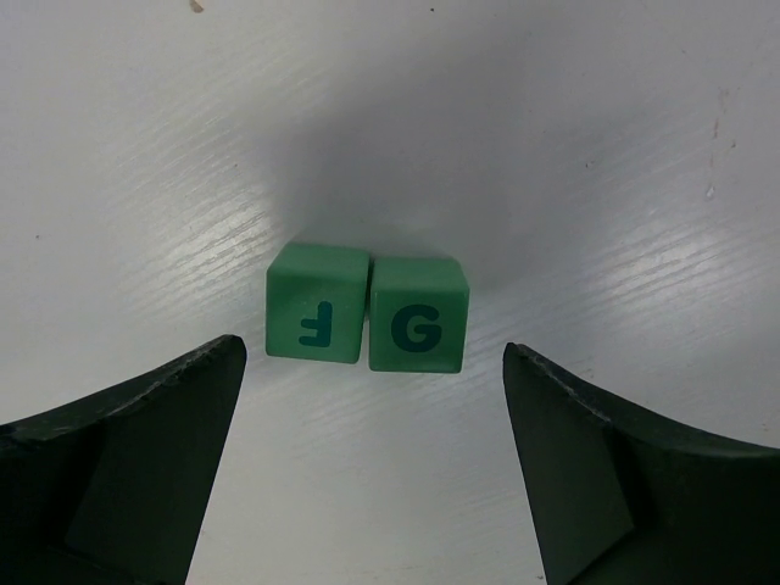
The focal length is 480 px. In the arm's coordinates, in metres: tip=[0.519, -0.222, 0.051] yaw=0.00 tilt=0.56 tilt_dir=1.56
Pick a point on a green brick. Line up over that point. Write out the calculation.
Green brick: at (315, 283)
Spot straight below the gripper: (370, 350)
Error right in the picture ≈ -0.016 m
Error up in the picture ≈ 0.022 m
Picture right, in the arm's axes = (cos(yaw), sin(yaw)) = (cos(0.00), sin(0.00)) = (1.000, 0.000)
Picture up, in the arm's axes = (-sin(yaw), cos(yaw)) = (0.000, 1.000)
Move = error right × picture right + error up × picture up = -0.016 × (1.000, 0.000) + 0.022 × (0.000, 1.000) = (-0.016, 0.022) m
New position = tip + move = (0.519, -0.222) + (-0.016, 0.022) = (0.503, -0.200) m
Distance to move = √((-0.016)² + 0.022²) = 0.027 m
Already lined up (within 0.02 m)? 0.027 ≥ 0.02, so no
